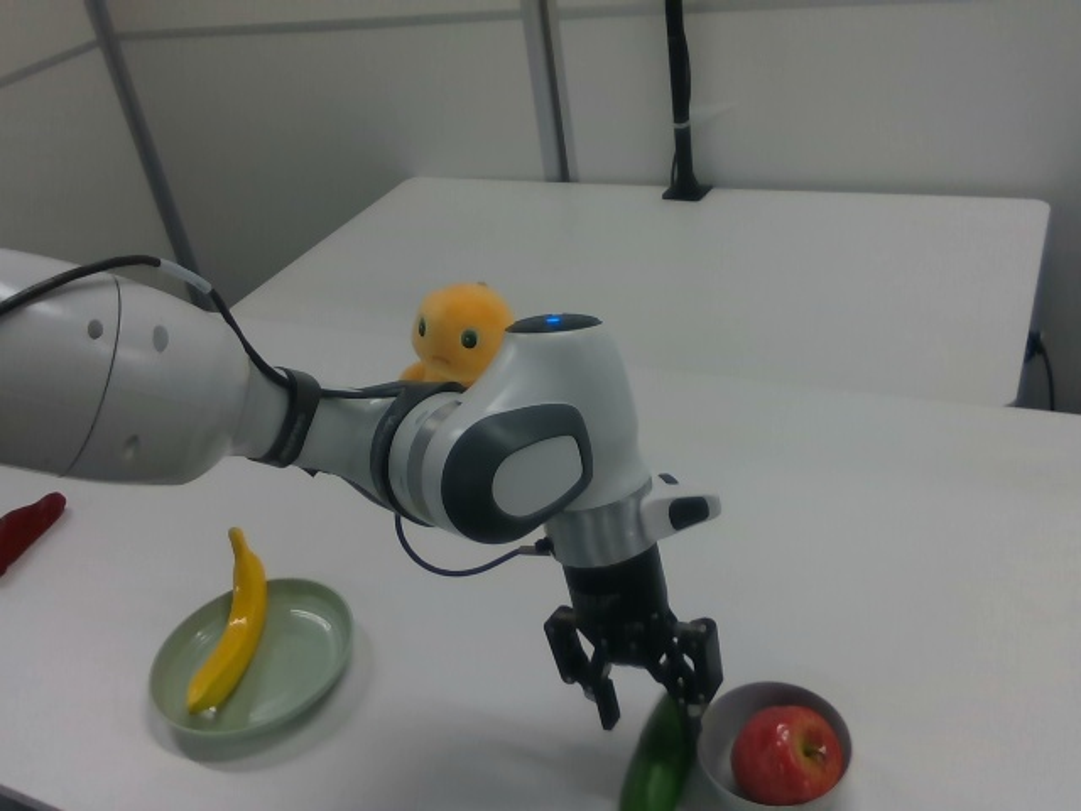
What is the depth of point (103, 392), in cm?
49.7
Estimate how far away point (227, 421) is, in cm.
54.5
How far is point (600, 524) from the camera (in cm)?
72.2
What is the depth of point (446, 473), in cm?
64.4
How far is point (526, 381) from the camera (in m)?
0.68
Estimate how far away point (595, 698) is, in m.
0.84
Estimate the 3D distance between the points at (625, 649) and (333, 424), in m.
0.29
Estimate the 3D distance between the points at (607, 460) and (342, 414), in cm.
18.7
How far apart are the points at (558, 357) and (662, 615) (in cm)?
22.3
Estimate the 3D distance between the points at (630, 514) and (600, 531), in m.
0.03
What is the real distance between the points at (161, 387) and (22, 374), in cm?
6.2
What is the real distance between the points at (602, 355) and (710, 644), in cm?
23.9
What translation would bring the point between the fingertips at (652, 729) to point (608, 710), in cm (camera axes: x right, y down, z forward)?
-3.5, -1.3, 0.8
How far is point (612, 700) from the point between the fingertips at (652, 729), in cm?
4.0
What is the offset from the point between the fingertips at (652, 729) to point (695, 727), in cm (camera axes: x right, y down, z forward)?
2.9, -1.1, -3.2
